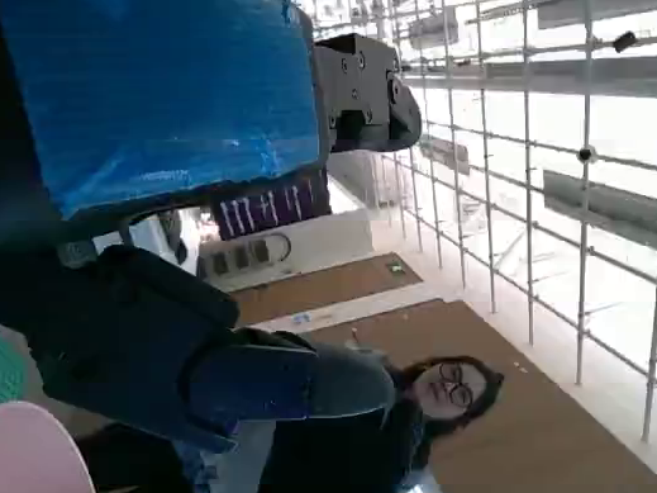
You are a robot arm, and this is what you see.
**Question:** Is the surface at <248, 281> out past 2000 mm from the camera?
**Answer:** yes

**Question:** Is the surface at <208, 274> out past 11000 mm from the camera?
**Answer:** no

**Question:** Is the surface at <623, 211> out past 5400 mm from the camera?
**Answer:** no

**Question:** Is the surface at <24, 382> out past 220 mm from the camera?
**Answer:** yes

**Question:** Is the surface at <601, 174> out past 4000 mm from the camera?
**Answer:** no

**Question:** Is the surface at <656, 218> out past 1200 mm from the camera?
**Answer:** yes

